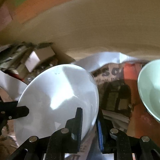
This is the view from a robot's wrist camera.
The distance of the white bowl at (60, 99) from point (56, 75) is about 4.3 centimeters.
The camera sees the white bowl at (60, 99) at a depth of 18.0 centimeters.
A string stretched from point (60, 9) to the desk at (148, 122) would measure 30.8 centimeters.
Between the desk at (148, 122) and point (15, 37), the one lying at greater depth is point (15, 37).
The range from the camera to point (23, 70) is 29.3 centimeters.
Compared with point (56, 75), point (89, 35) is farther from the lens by 6.2 centimeters.
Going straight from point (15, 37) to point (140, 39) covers 41.6 centimeters.
